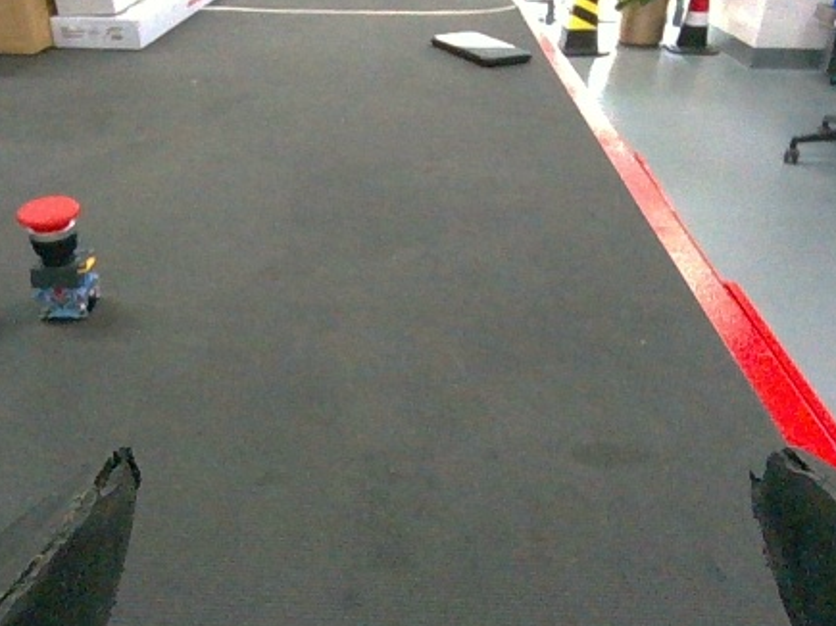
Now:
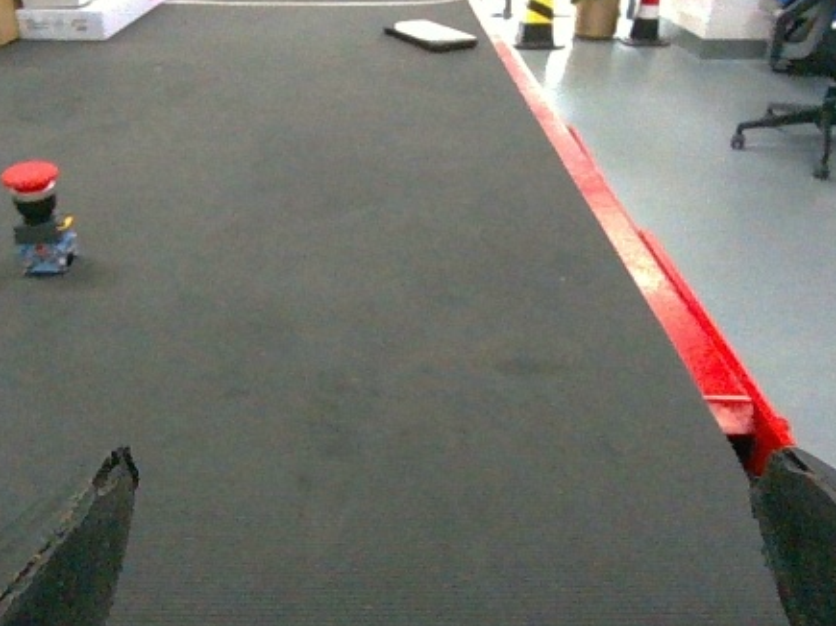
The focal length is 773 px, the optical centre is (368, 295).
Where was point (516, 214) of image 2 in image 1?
[583, 257]
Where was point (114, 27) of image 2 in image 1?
[151, 36]
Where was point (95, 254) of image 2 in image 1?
[119, 296]
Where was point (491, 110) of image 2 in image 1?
[549, 134]
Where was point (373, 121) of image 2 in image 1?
[423, 145]
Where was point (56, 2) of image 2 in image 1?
[92, 10]
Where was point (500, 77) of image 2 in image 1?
[559, 98]
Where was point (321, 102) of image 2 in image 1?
[367, 122]
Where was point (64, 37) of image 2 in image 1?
[98, 45]
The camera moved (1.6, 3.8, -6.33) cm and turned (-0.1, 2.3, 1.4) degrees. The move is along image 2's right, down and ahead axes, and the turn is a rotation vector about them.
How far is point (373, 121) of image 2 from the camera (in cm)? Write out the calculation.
Same point in image 1: (423, 145)
Lens distortion: small
Corrected for the turn = (423, 145) rotated by (0.1, -2.3, -1.4) degrees = (388, 143)
Parallax in y = 143 − 121 = 22 px
Pixels from centre = 143 − 295 = -152 px
Depth = (focal length × move down − pixels from centre × move ahead) / parallax = (773 × 3.8 − (-152) × (-6.33)) / 22 = (2937.4 − 962.16) / 22 = 1975.24 / 22 = 89.8 cm
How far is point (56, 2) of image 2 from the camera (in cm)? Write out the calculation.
Same point in image 1: (92, 10)
Lens distortion: small
Corrected for the turn = (92, 10) rotated by (0.1, -2.3, -1.4) degrees = (49, 11)
Parallax in y = 11 − 2 = 9 px, too small to triangulate
Estimated depth ≈ 122.1 cm
